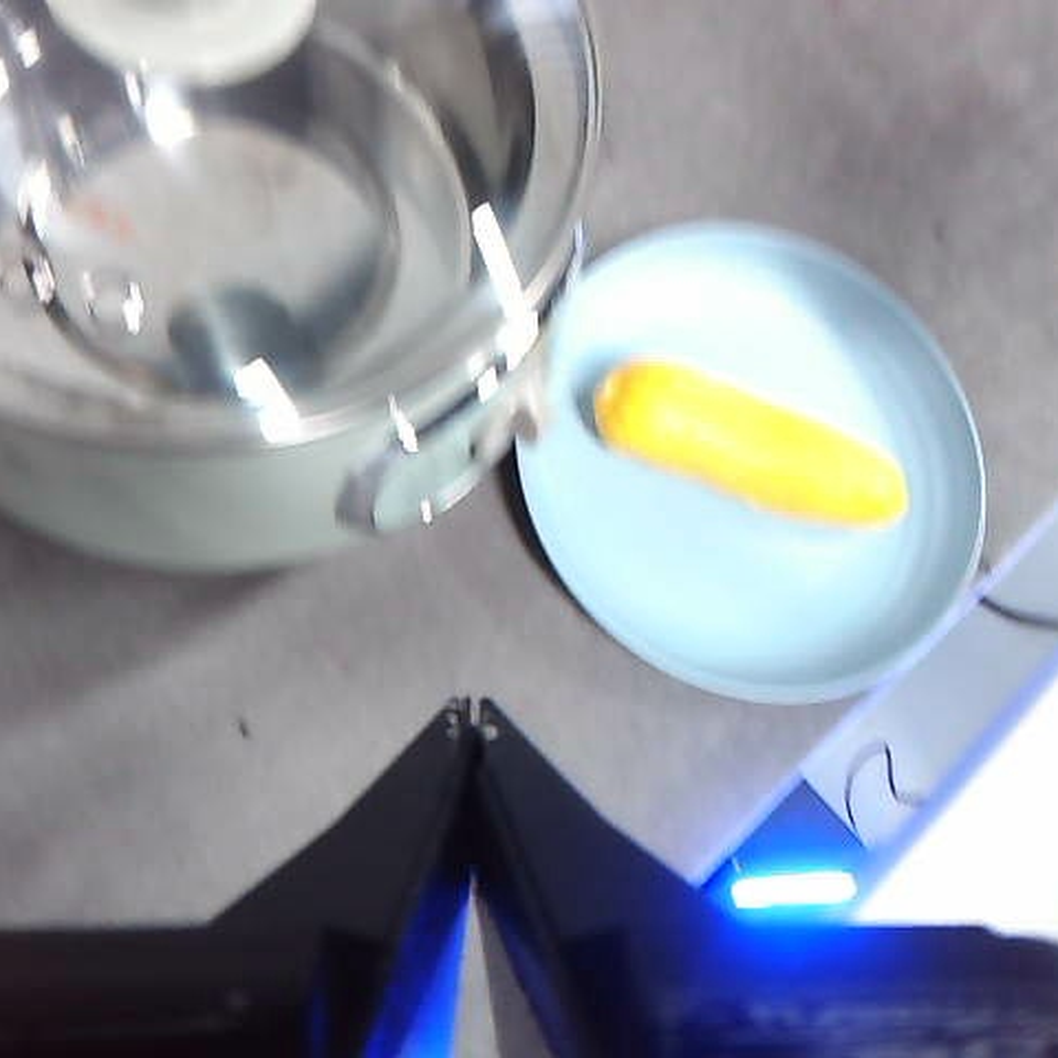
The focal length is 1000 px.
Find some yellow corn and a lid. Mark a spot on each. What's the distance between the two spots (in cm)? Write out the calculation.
Yellow corn: pixel (671, 417), depth ≈ 40.1 cm
Lid: pixel (162, 221), depth ≈ 39.1 cm
Gap in the image plane ≈ 21.4 cm
Depth gap = 40.1 - 39.1 = 1.0 cm
Straight-line distance = √(gap in the image plane² + depth gap²) = √(21.4² + 1.0²) = 21.4 cm
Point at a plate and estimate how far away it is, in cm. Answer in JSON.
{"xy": [754, 605], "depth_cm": 41.1}
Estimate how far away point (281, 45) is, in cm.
26.5
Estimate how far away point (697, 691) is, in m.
0.403
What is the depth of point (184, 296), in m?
0.386
